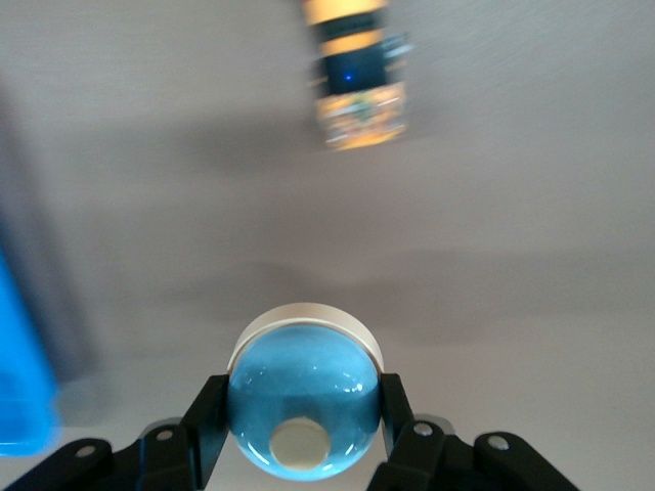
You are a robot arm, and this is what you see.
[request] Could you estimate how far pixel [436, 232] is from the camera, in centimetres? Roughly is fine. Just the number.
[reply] 22
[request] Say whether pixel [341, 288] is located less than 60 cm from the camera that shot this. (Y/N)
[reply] Y
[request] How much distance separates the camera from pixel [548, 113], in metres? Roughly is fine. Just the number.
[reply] 0.19
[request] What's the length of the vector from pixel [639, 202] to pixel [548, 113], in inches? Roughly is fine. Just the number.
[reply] 3
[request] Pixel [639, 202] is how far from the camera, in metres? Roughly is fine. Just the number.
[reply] 0.20
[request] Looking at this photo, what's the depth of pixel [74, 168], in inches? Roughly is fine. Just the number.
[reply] 9
